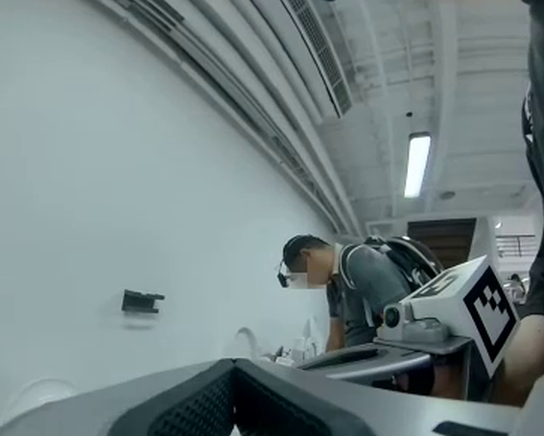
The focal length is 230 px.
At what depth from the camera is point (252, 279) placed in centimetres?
181.9

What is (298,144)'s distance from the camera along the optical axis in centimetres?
214.0

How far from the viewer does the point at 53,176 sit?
67.2 cm

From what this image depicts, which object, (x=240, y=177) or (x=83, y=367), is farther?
(x=240, y=177)

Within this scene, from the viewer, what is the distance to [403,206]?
3558mm

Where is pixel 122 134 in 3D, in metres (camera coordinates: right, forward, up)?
(-0.745, 0.988, 0.458)

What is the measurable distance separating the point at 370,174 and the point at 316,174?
96.9cm

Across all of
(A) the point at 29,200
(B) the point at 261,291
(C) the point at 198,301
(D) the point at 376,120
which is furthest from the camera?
(D) the point at 376,120

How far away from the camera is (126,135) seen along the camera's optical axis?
1.010m

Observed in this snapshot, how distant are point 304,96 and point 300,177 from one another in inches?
43.99

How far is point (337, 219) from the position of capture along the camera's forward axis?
3.854 m

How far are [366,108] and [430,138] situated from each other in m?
0.655

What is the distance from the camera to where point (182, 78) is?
142.4 cm

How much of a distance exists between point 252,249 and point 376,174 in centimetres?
214.7

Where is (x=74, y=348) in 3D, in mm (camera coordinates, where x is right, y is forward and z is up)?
(-797, 611, -522)

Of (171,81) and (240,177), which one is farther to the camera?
(240,177)

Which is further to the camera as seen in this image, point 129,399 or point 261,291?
point 261,291

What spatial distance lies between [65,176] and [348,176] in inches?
123.69

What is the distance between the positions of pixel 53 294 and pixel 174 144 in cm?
105.4

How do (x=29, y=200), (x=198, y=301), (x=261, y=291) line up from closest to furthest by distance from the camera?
(x=29, y=200) < (x=198, y=301) < (x=261, y=291)

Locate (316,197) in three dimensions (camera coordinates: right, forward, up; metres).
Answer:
(0.613, 3.132, 0.289)

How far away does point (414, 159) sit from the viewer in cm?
218.2

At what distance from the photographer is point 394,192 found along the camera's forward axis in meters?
3.251
